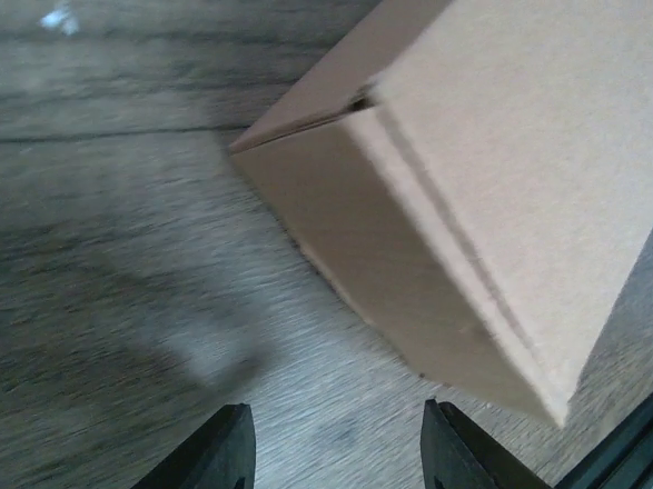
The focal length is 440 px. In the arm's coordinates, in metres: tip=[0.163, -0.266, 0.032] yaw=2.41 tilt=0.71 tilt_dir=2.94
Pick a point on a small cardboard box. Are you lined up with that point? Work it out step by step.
Small cardboard box: at (473, 163)
Spot straight below the gripper: (277, 392)
Gap right in the picture ≈ 0.013 m
Gap up in the picture ≈ 0.055 m
Picture right, in the arm's axes = (cos(yaw), sin(yaw)) = (cos(2.41), sin(2.41)) = (-0.744, 0.668)
Picture up, in the arm's axes = (-sin(yaw), cos(yaw)) = (-0.668, -0.744)
Move = gap right × picture right + gap up × picture up = 0.013 × (-0.744, 0.668) + 0.055 × (-0.668, -0.744) = (-0.046, -0.032) m
Goal = tip + move = (0.163, -0.266) + (-0.046, -0.032) = (0.117, -0.298) m
Distance to move = √((-0.046)² + (-0.032)²) = 0.056 m
Lined up (within 0.02 m)? 0.056 ≥ 0.02, so no
